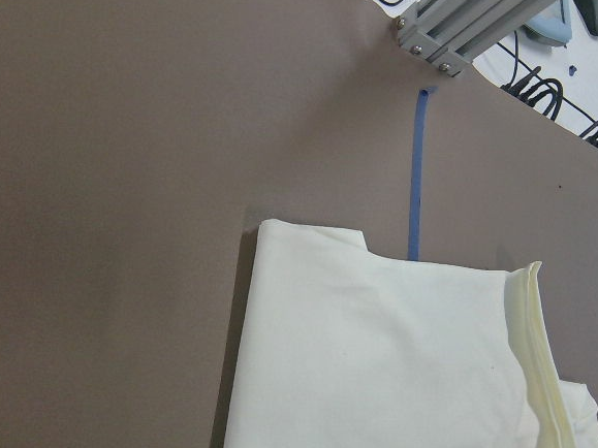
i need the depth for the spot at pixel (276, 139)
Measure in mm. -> 316 mm
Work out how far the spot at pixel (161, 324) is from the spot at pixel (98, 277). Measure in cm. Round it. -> 4 cm
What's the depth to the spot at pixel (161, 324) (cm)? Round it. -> 25 cm
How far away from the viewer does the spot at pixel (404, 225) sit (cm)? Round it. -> 35 cm
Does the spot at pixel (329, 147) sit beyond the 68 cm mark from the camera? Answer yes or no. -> no
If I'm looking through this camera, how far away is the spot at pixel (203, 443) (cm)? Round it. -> 24 cm
